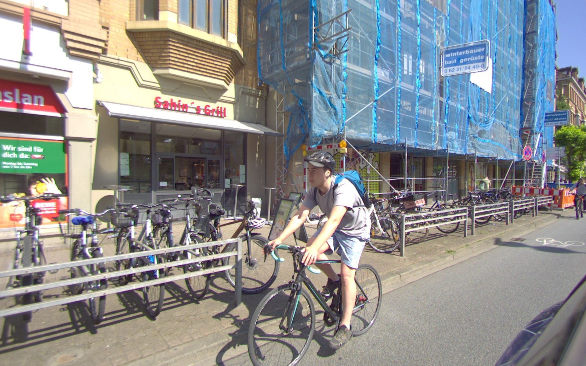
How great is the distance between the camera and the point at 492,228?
9.03m

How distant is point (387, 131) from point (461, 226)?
3581mm

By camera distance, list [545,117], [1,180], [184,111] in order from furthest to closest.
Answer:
[545,117] → [184,111] → [1,180]

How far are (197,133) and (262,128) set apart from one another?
3930mm

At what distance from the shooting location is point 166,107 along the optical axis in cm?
876

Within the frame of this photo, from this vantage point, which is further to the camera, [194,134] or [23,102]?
[194,134]

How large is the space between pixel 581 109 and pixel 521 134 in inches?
1484

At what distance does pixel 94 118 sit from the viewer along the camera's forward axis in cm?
762

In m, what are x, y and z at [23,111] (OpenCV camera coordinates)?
(-5.06, -1.24, 5.77)

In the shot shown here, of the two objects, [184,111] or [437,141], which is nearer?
[184,111]

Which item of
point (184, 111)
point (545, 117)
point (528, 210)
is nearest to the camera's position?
point (184, 111)

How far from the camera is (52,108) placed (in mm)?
6064

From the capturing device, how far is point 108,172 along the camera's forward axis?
786 cm

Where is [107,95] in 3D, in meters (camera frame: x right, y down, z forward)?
(-4.69, -2.08, 7.82)

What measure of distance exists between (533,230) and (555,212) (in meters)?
6.45

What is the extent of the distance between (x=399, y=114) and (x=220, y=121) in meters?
6.06

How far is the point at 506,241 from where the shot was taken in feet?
25.6

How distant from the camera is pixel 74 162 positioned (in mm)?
6119

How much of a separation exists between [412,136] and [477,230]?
12.7ft

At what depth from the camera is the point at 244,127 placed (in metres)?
9.19

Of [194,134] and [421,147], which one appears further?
[194,134]

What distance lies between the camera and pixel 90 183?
20.7ft

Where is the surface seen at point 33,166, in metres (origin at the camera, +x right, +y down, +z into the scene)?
(-4.97, -0.25, 5.88)
